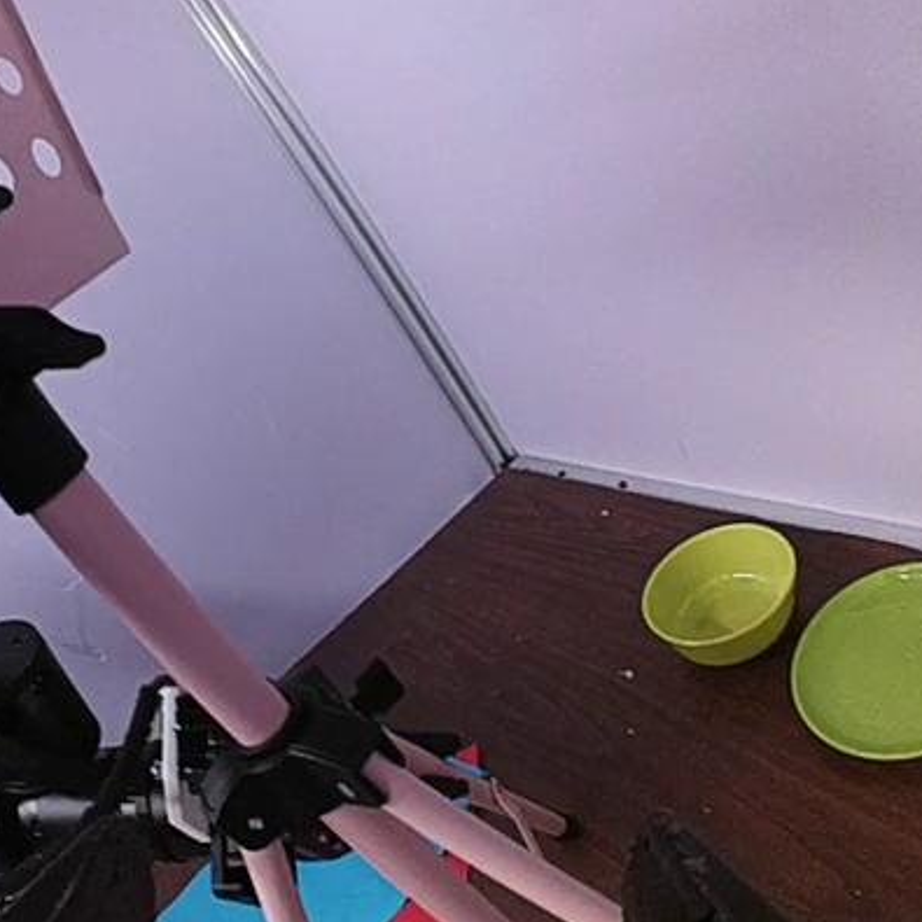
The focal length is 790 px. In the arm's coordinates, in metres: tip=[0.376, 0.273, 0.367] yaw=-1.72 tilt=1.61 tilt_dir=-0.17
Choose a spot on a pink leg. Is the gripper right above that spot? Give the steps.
Pink leg: pixel (274, 883)
Where the gripper would land: below the picture
Gap right in the picture ≈ -0.097 m
Gap up in the picture ≈ 0.093 m
Picture right, in the arm's axes = (cos(yaw), sin(yaw)) = (cos(-1.72), sin(-1.72)) = (-0.149, -0.989)
Picture up, in the arm's axes = (-sin(yaw), cos(yaw)) = (0.989, -0.149)
Move = gap right * picture right + gap up * picture up = -0.097 * (-0.149, -0.989) + 0.093 * (0.989, -0.149) = (0.106, 0.082) m
Target = tip + move = (0.376, 0.273) + (0.106, 0.082) = (0.482, 0.355) m
Distance to move = sqrt(0.106^2 + 0.082^2) = 0.134 m
Lined up (within 0.02 m)? 0.134 >= 0.02, so no
